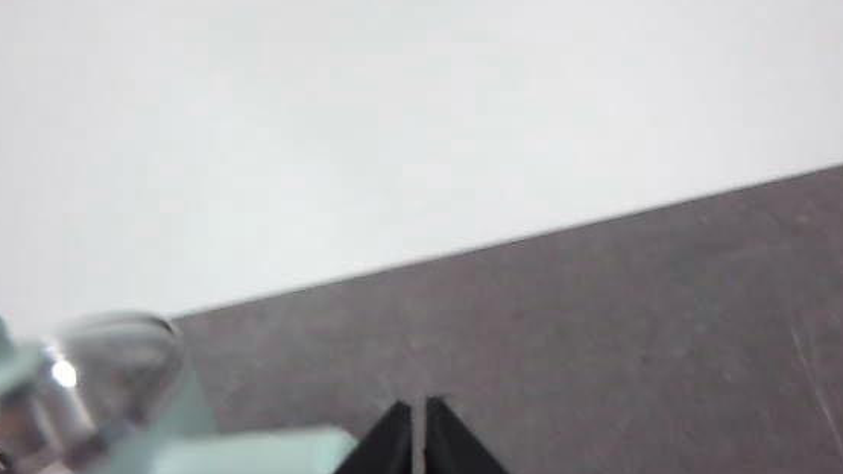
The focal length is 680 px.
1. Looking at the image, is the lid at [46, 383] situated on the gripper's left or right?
left
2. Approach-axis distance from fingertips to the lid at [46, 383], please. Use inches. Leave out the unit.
6.5
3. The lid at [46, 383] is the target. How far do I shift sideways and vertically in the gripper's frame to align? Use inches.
left 6.5, then down 3.6
